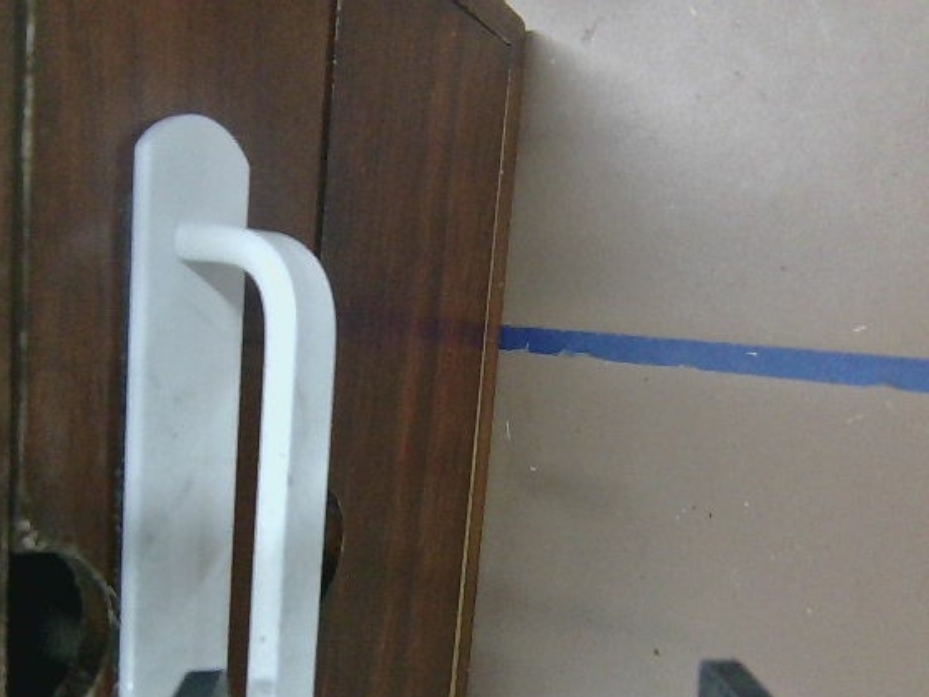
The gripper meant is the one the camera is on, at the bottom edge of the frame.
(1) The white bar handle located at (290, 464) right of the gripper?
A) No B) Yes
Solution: A) No
